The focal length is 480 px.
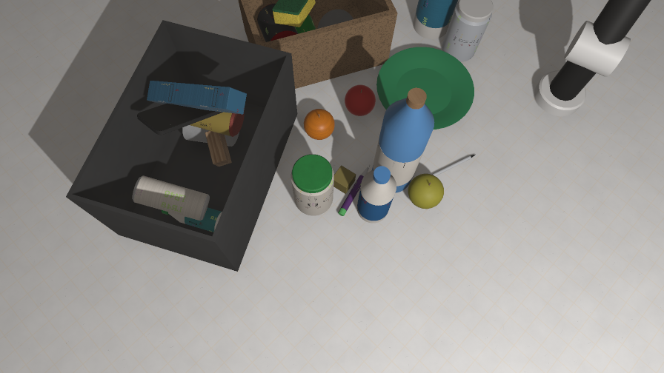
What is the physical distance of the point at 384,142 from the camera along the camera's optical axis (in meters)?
0.87

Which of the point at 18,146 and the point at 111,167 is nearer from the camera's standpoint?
the point at 111,167

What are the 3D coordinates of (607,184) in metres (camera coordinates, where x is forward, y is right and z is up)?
(1.051, 0.599, 0.004)

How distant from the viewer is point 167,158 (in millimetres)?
1055

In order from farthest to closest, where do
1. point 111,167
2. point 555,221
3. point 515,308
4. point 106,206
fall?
point 555,221, point 515,308, point 111,167, point 106,206

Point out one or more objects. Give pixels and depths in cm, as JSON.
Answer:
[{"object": "block", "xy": [218, 148], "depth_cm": 96.6}, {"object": "pen", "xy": [453, 165], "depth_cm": 105.5}, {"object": "bottle", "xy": [404, 137], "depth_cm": 81.4}, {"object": "box", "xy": [198, 96], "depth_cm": 83.5}]

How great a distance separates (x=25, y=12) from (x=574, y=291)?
1.42 metres

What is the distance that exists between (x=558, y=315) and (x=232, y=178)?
0.72 metres

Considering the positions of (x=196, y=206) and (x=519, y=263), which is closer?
(x=196, y=206)

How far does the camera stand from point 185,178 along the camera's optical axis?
3.404 feet

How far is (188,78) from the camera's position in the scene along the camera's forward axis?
1.09 meters

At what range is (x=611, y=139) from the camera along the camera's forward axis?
109.3 centimetres

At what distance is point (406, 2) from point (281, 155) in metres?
0.53

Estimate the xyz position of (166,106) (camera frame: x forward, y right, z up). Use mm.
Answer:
(878, -301, 146)

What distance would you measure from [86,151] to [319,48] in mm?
558

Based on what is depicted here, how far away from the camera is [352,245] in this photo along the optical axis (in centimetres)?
99.1

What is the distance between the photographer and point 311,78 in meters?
1.11

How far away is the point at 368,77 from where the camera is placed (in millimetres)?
1146
